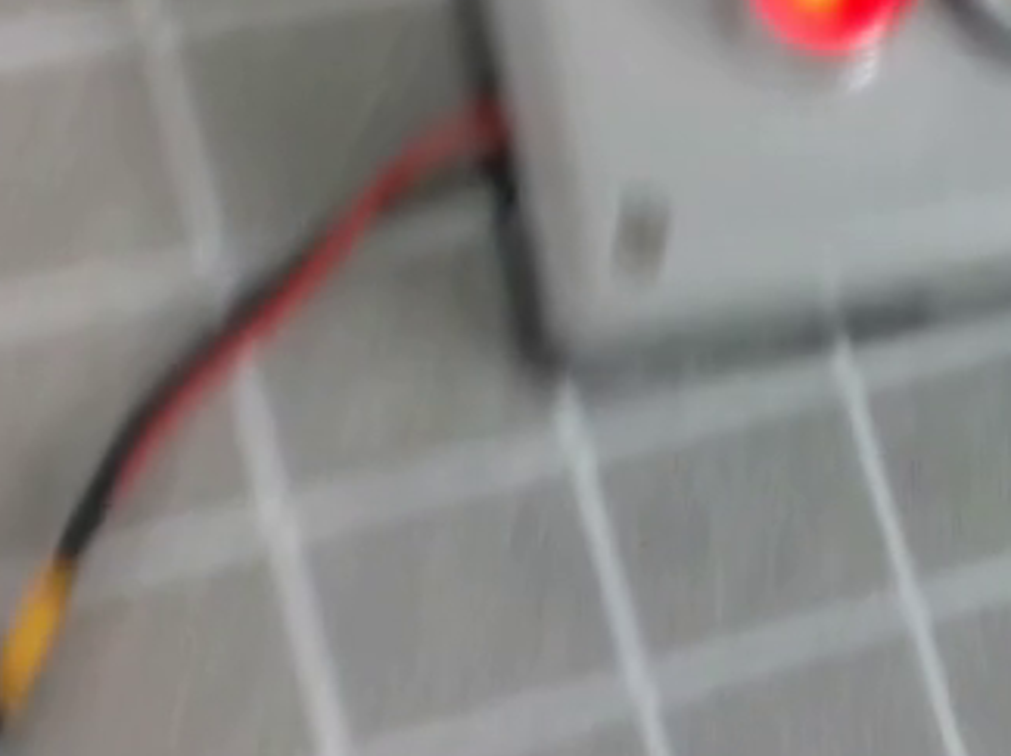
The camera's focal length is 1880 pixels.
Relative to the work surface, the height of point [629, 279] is 2.5 inches.
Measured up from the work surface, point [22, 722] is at 0.0 inches.
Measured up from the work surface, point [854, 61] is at 2.7 inches.
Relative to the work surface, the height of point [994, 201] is 2.5 inches.
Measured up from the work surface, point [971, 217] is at 2.5 inches.
